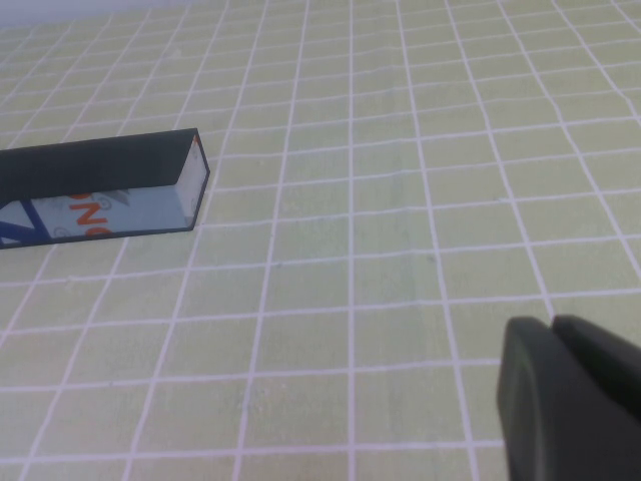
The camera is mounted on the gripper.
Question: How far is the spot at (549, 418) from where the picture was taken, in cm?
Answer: 8.0

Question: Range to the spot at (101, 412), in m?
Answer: 0.298

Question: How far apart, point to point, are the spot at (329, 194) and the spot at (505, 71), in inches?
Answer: 8.3

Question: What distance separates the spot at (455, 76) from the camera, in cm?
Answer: 51.9

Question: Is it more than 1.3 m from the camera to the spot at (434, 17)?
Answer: Nope

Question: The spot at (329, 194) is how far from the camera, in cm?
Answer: 41.2

